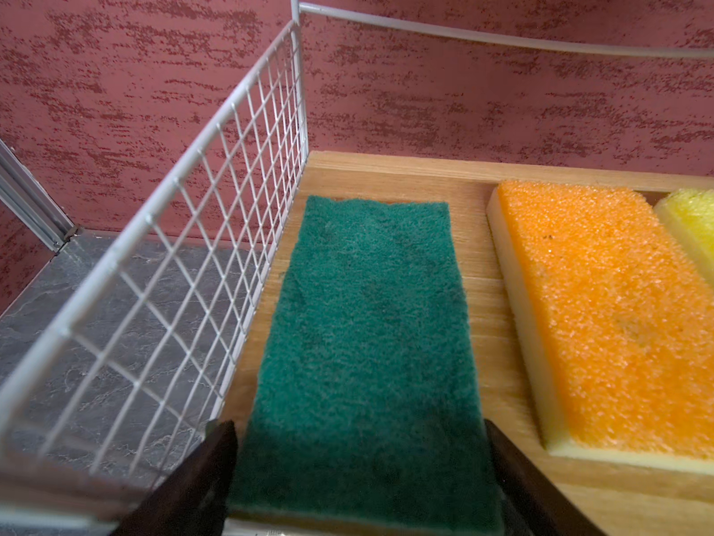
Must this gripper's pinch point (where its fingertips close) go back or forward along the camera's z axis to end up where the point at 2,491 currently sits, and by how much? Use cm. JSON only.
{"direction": "back", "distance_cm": 5.3}

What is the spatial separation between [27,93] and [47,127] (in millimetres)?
41

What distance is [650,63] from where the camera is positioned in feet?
0.948

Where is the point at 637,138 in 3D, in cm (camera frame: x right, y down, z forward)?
(31.7, -13.7, 34.2)

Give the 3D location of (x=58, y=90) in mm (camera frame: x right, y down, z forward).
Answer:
(-348, -193, 347)

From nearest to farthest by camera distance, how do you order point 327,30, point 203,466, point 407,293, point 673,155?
point 203,466 → point 407,293 → point 327,30 → point 673,155

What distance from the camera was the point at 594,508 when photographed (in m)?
0.092

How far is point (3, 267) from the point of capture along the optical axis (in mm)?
444

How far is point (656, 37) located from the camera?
0.274 m

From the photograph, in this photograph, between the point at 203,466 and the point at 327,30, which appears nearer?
the point at 203,466

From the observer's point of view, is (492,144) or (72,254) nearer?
(492,144)

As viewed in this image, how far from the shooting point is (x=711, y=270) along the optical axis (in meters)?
0.132

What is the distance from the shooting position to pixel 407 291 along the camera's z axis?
116 millimetres

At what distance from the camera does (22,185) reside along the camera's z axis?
1.426ft

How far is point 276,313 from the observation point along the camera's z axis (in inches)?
4.28

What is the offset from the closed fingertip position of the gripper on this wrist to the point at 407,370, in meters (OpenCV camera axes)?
(0.018, -0.020, 0.003)

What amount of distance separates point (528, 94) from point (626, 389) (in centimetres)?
31.6

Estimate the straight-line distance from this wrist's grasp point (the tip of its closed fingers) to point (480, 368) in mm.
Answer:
56

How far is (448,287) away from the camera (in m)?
0.117

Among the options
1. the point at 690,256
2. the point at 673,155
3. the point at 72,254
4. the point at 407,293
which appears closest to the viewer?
the point at 407,293

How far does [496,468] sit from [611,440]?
0.036 meters

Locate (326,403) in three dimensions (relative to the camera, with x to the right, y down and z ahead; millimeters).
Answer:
(-9, 38, 91)

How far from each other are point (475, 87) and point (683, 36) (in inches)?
6.94

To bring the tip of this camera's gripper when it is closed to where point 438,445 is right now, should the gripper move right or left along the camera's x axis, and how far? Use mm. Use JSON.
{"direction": "right", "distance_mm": 24}

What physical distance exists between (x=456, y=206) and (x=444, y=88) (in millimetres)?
202

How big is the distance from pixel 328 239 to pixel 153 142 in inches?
15.11

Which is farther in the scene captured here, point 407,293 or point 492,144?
point 492,144
